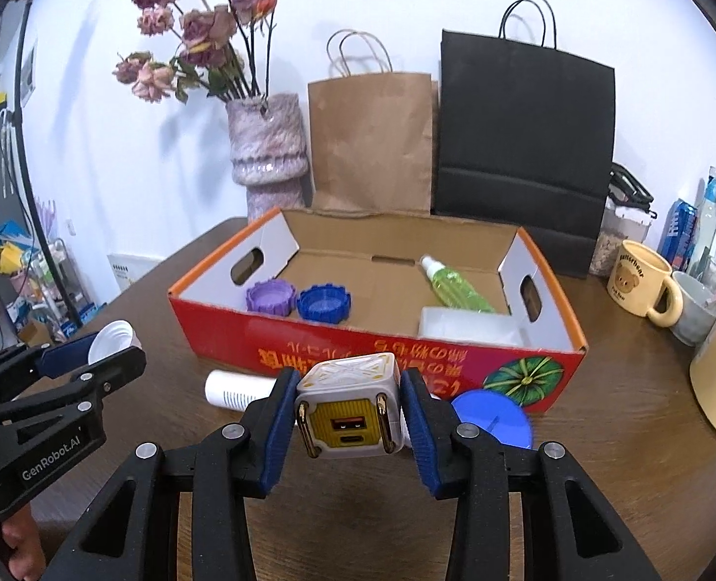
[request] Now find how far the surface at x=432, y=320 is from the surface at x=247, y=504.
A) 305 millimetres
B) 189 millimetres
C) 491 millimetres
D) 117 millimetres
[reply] B)
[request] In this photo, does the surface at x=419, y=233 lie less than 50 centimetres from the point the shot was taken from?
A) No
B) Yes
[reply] B)
